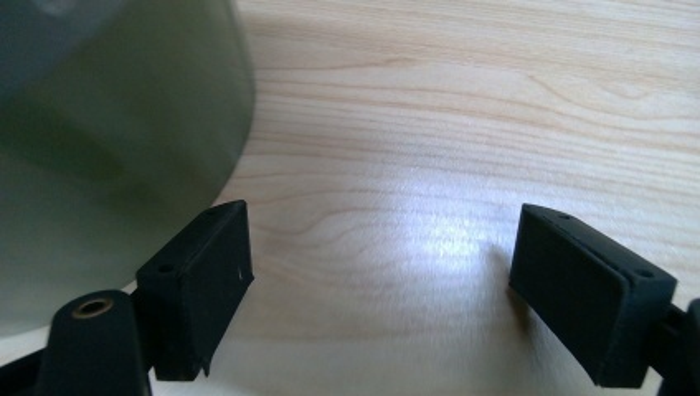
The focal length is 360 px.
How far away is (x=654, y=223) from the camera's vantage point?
0.11m

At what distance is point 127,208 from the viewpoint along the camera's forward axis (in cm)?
9.0

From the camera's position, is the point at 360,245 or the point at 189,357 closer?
the point at 189,357

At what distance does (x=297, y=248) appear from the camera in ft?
0.37

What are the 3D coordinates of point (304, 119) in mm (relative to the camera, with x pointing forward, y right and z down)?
(133, -16, -29)

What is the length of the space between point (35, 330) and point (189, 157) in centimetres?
6.0

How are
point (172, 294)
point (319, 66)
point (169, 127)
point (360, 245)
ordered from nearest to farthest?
point (172, 294)
point (169, 127)
point (360, 245)
point (319, 66)

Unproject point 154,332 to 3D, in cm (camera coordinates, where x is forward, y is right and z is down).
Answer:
(6.4, -3.5, 2.4)

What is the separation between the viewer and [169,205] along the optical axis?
0.09m

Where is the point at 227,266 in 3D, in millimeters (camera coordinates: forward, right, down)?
(79, -27, 15)

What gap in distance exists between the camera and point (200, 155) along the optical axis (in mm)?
104

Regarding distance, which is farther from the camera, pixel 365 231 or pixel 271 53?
pixel 271 53

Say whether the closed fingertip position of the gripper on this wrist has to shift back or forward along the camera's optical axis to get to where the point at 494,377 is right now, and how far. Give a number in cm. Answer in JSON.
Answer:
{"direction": "back", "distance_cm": 1.8}

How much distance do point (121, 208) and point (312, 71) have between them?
0.09m

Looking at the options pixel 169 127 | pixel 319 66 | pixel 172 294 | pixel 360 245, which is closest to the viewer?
pixel 172 294

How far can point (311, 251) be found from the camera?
0.11 m

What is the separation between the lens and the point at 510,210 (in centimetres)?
11.3

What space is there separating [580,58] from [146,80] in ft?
0.49

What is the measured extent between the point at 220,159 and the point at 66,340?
63mm

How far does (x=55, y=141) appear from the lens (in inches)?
2.62

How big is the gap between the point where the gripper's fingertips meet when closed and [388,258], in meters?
0.01

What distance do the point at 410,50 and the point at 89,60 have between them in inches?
4.41

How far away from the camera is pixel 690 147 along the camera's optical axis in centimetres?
11.8

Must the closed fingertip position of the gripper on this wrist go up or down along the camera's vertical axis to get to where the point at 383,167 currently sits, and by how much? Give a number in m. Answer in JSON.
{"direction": "up", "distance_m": 0.019}

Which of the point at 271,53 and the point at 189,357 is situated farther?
the point at 271,53

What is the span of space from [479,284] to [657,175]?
7.0 centimetres

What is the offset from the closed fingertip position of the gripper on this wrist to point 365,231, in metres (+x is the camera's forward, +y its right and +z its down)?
(0.001, -0.004, 0.002)
